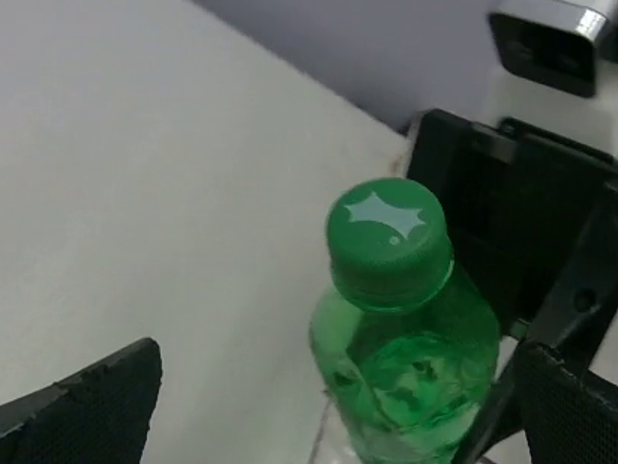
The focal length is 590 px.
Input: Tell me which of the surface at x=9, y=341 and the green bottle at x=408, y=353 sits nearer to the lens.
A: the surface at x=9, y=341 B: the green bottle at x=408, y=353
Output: B
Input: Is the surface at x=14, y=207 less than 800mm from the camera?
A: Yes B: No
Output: A
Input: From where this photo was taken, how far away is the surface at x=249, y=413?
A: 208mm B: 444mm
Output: B
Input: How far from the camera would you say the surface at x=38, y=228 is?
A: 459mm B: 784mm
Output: A
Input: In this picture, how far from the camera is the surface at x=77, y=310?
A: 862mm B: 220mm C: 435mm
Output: C
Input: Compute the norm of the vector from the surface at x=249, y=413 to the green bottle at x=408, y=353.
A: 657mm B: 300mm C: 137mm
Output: B
